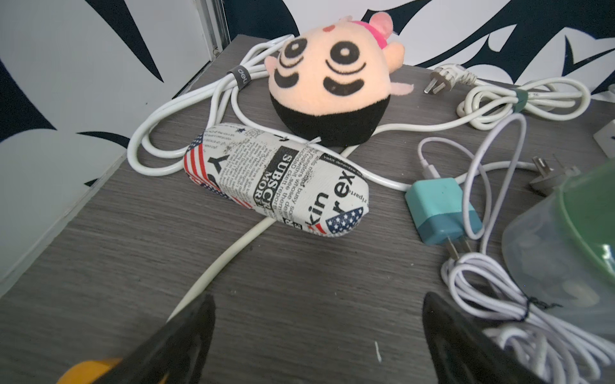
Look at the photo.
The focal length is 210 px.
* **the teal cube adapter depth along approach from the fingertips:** 7.6 centimetres
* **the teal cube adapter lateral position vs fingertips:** 9.8 centimetres right
